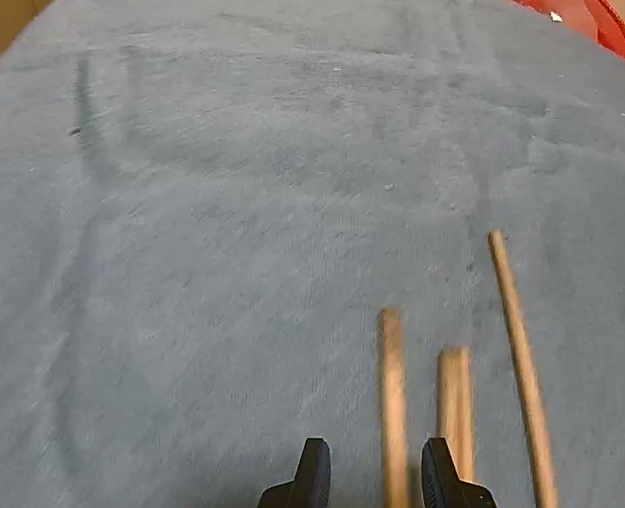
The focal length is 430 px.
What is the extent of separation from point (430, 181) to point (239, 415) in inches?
5.29

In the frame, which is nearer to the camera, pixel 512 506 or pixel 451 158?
pixel 512 506

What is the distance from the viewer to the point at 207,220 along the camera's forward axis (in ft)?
0.544

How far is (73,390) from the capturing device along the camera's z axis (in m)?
0.126

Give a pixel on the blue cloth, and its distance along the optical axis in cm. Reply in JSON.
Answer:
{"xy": [164, 213], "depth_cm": 16.5}

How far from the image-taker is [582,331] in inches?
6.59

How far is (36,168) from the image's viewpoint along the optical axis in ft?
0.556

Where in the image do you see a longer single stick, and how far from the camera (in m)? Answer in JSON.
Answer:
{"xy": [521, 367], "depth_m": 0.151}

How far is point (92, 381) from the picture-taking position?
12.9 cm

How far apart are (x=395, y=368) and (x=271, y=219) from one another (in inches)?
2.98

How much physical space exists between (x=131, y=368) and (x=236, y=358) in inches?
1.48

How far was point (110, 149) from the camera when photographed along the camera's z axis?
179 millimetres

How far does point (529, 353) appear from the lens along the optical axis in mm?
157

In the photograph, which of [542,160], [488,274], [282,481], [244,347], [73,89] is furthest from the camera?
[542,160]

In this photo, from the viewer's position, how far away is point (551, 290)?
17.5 centimetres

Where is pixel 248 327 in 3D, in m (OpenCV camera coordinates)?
(-0.022, 0.025, 0.146)

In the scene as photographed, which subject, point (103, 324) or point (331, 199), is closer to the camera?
point (103, 324)

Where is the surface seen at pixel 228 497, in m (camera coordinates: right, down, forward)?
(-0.029, 0.075, 0.117)

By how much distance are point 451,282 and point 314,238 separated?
0.059 metres
